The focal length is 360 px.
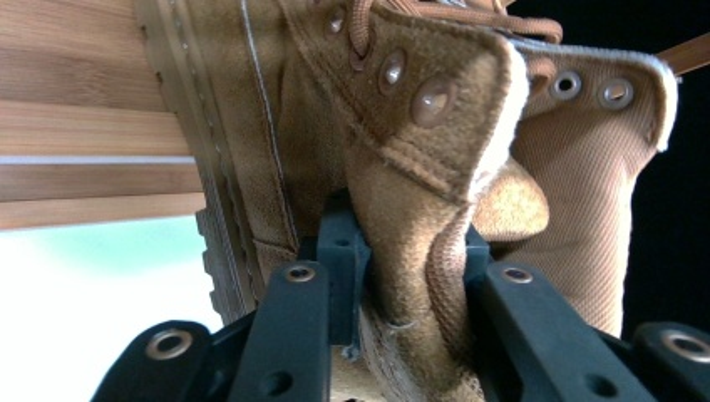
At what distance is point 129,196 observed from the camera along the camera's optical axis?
303 mm

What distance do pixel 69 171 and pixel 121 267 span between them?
8.5 cm

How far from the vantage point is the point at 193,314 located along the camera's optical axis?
32.2cm

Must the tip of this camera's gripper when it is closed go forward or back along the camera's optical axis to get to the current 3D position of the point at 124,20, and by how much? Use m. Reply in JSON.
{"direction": "forward", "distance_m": 0.044}

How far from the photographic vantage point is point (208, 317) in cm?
32.9

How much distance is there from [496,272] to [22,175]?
1.094ft

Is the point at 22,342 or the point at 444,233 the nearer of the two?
the point at 444,233

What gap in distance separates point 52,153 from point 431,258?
0.455ft

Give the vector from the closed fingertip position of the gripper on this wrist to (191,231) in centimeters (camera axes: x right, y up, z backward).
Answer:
(-16.0, -2.3, -22.2)

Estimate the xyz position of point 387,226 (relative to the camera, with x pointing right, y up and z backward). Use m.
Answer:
(0.007, -0.006, -0.075)

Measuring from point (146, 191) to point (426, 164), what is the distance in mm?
311

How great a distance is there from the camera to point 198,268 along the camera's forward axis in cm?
33.1

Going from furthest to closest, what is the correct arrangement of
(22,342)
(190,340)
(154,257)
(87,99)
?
1. (154,257)
2. (22,342)
3. (87,99)
4. (190,340)

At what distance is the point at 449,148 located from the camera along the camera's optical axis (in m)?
0.066

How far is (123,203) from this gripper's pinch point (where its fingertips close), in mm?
275

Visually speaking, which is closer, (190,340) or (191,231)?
(190,340)

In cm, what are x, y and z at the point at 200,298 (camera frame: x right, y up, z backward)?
(-13.9, -8.9, -32.7)

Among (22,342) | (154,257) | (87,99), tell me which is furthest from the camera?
(154,257)

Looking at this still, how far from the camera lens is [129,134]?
0.145m

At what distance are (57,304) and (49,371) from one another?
4.6cm

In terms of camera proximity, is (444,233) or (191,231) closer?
(444,233)

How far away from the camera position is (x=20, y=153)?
0.124 m

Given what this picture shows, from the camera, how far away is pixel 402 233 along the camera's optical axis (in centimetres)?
7.2

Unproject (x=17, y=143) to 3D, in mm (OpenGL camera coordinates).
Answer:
(-116, 20, -124)

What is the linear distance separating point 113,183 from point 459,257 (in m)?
0.316

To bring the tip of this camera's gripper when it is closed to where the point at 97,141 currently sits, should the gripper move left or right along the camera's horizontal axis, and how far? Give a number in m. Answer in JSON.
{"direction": "left", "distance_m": 0.109}

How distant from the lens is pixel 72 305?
0.272 metres
